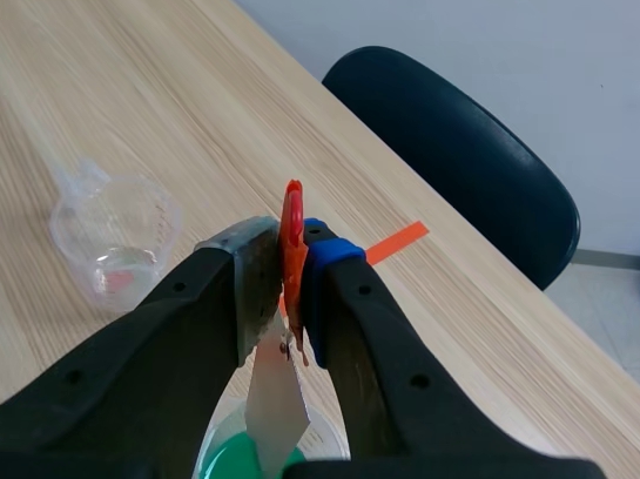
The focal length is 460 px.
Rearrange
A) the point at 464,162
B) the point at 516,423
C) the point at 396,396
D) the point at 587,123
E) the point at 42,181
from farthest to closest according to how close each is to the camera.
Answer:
the point at 587,123
the point at 464,162
the point at 42,181
the point at 516,423
the point at 396,396

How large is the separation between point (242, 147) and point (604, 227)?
1.414 metres

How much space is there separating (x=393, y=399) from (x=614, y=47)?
120.0 cm

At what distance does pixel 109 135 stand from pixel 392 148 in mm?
371

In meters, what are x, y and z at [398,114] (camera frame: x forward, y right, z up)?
(0.651, 0.113, 0.179)

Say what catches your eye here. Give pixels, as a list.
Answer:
- green beaker (222,474)
- red clip (292,221)
- metal strip (276,396)

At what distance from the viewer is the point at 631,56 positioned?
0.997 m

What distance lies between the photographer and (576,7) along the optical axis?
0.899 metres

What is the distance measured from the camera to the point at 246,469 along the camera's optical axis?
328mm

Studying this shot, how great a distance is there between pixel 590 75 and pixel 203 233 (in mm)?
1004

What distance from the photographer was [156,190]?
1.252 ft

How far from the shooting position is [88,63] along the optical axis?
0.579 metres

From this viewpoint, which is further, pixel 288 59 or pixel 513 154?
pixel 288 59

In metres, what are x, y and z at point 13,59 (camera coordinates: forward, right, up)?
(0.550, -0.372, 0.219)

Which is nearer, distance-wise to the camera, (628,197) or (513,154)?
(513,154)

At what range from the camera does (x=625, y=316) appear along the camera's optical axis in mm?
1598

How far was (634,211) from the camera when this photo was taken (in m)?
1.445

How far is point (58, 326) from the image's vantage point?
0.377m
